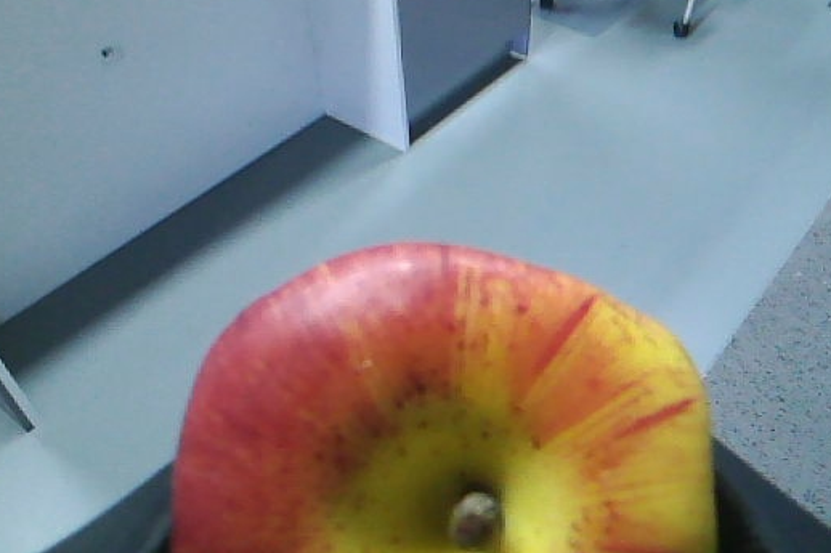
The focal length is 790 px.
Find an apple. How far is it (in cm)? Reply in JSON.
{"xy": [435, 486], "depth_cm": 7.4}
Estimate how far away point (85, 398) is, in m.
1.653
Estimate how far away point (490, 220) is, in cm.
181.9
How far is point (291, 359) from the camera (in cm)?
9.1
